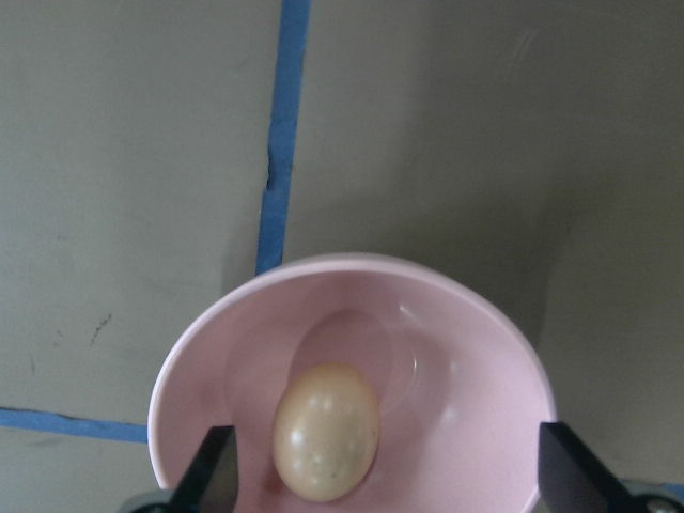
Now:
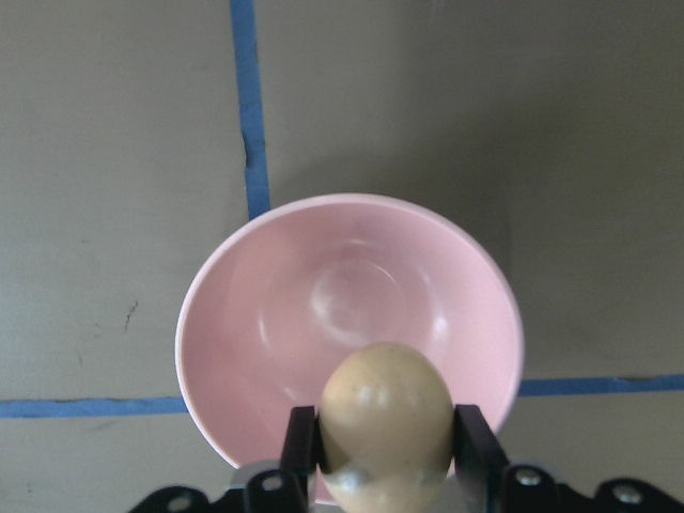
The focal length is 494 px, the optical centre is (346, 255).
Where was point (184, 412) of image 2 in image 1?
[143, 443]
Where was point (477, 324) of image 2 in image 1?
[496, 416]
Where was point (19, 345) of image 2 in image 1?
out of view
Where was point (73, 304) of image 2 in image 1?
[35, 305]
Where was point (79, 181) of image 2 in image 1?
[67, 169]
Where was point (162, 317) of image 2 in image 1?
[137, 337]
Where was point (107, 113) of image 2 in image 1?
[113, 98]
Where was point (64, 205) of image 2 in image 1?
[44, 193]
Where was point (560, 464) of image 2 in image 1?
out of view
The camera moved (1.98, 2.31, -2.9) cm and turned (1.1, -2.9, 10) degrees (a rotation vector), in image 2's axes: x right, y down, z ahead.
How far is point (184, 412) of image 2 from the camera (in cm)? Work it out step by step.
In image 1: (143, 443)
Lens distortion: small
Without the rotation = (143, 443) rotated by (-1.1, 2.9, -10) degrees = (206, 481)
Parallax in y = 481 − 412 = 69 px
Pixels from centre = 481 − 255 = 226 px
Depth = (focal length × move down − pixels from centre × move ahead) / parallax = (494 × 2.31 − 226 × (-2.9)) / 69 = (1141.14 − (-655.4)) / 69 = 1796.54 / 69 = 26.0 cm
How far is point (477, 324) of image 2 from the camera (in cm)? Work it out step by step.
In image 1: (496, 416)
Lens distortion: small
Without the rotation = (496, 416) rotated by (-1.1, 2.9, -10) degrees = (552, 398)
Parallax in x = 552 − 477 = 75 px
Pixels from centre = 552 − 346 = 206 px
Depth = (focal length × move right − pixels from centre × move ahead) / parallax = (494 × 1.98 − 206 × (-2.9)) / 75 = (978.12 − (-597.4)) / 75 = 1575.52 / 75 = 21.0 cm
